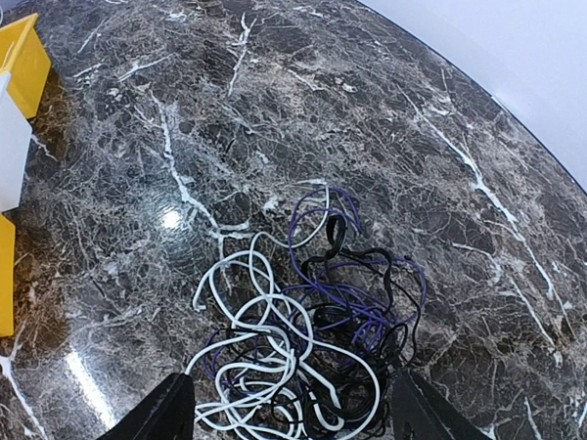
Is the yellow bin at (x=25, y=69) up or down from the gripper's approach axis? up
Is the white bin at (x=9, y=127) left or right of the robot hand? left
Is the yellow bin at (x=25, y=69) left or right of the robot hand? left
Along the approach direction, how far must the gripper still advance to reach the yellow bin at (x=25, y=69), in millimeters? ~245 mm
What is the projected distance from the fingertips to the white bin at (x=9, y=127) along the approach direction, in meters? ~0.184 m
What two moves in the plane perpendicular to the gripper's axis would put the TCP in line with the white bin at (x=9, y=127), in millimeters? left: 270 mm; up: 68 mm
